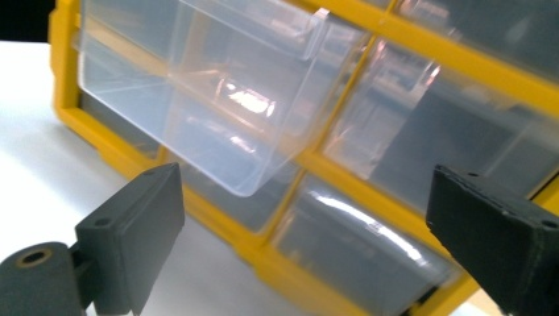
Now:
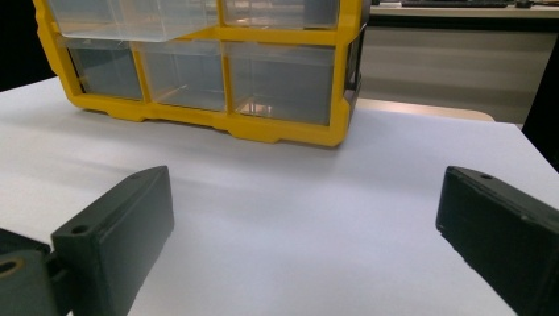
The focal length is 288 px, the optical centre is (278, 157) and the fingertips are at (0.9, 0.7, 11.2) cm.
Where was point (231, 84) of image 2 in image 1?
[283, 218]
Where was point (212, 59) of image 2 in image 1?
[278, 184]
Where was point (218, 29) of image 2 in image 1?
[308, 154]
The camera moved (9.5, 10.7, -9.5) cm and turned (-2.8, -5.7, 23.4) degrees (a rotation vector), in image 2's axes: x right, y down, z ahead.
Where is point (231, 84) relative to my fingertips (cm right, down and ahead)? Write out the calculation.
Match in image 1: (283, 218)
Lens distortion: small
With the camera's turn undone = (283, 218) rotated by (2.8, 5.7, -23.4) degrees = (332, 192)
Disparity in y = 192 - 84 = 108 px
Pixels from centre = 192 - 157 = 35 px
Depth = (focal length * move down - pixels from centre * move ahead) / disparity = (288 * 10.7 - 35 * (-9.5)) / 108 = (3081.6 - (-332.5)) / 108 = 3414.1 / 108 = 31.6 cm
Right of the camera = (x - centre x) * depth / focal length = (231 - 278) * 31.6 / 288 = -5.2 cm
Down from the camera = (y - centre y) * depth / focal length = (84 - 157) * 31.6 / 288 = -8.0 cm
From the fingertips = (right, down, depth) - fingertips = (-5.2, -8.0, 31.6) - (0.9, 0.7, 11.2) = (-6.1, -8.7, 20.4) cm
Between the fingers? no
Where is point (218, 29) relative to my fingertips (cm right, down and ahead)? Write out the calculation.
Match in image 1: (308, 154)
Lens distortion: small
With the camera's turn undone = (308, 154) rotated by (2.8, 5.7, -23.4) degrees = (330, 122)
Disparity in x = 330 - 218 = 112 px
Pixels from centre = 330 - 278 = 52 px
Depth = (focal length * move right - pixels from centre * move ahead) / disparity = (288 * 9.5 - 52 * (-9.5)) / 112 = (2736 - (-494)) / 112 = 3230 / 112 = 28.8 cm
Right of the camera = (x - centre x) * depth / focal length = (218 - 278) * 28.8 / 288 = -6.0 cm
Down from the camera = (y - centre y) * depth / focal length = (29 - 157) * 28.8 / 288 = -12.8 cm
From the fingertips = (right, down, depth) - fingertips = (-6.0, -12.8, 28.8) - (0.9, 0.7, 11.2) = (-6.9, -13.5, 17.6) cm
Between the fingers? no
